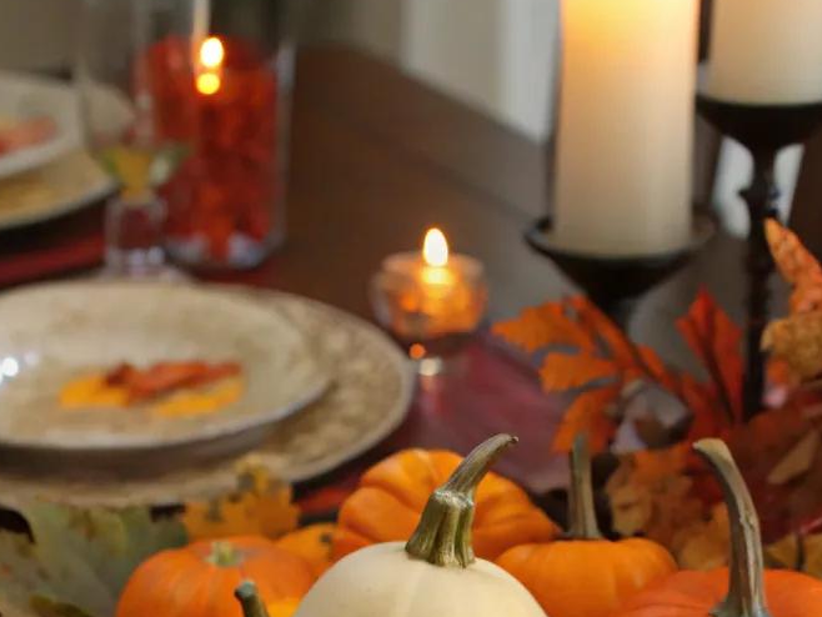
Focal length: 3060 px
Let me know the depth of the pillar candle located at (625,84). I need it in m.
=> Approx. 1.34 metres.
